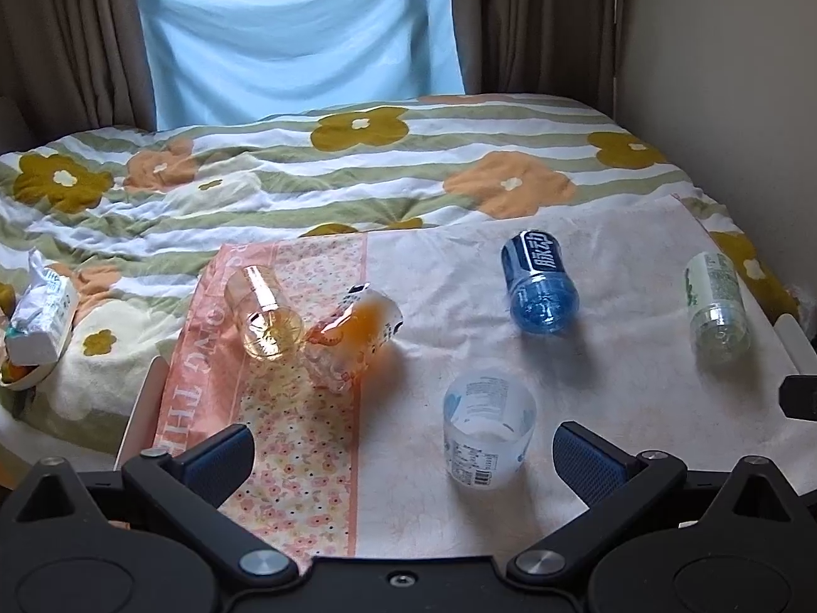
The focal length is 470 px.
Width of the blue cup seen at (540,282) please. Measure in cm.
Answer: 5.7cm
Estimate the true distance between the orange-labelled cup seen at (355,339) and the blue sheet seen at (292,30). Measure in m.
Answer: It's about 1.461m.
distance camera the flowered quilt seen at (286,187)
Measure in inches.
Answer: Estimated at 40.2in.
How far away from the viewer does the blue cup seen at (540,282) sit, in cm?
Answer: It's 40.0cm away.
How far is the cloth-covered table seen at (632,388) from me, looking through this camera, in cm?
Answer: About 37.9cm from the camera.
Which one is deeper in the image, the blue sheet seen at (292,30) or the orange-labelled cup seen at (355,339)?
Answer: The blue sheet is more distant.
